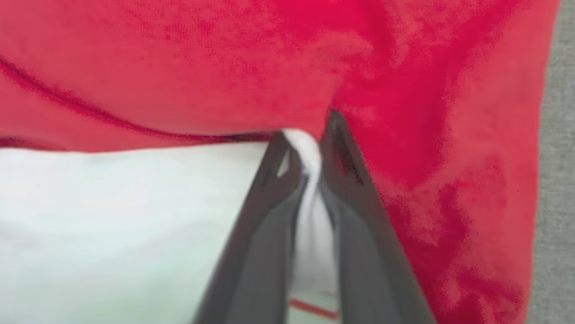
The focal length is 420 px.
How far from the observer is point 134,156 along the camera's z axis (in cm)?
11.2

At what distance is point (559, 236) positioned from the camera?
125 mm

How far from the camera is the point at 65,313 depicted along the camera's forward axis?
0.374ft

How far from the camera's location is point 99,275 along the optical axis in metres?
0.109

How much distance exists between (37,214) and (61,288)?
0.065 feet

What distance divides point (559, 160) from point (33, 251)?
0.490 ft

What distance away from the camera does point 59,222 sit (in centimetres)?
10.9

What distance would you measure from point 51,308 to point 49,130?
47 millimetres

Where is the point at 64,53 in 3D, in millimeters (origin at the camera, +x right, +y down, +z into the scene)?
(-61, -29, 109)

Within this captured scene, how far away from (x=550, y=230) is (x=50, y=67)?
153 millimetres

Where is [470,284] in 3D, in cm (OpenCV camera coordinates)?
(4.8, 3.2, 11.2)

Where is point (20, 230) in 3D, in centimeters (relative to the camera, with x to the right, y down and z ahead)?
(-6.9, 1.8, 11.0)

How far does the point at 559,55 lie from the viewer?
0.120 metres

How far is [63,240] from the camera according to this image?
4.29 inches

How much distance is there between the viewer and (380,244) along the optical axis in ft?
0.231

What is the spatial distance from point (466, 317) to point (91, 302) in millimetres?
97

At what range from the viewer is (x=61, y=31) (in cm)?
10.7
